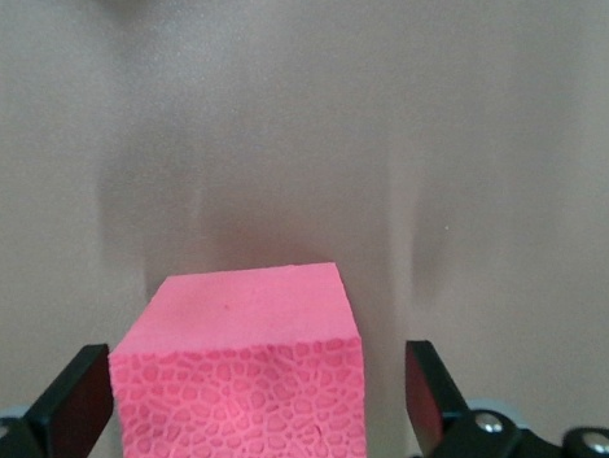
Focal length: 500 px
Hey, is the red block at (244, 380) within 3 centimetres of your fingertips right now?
No.

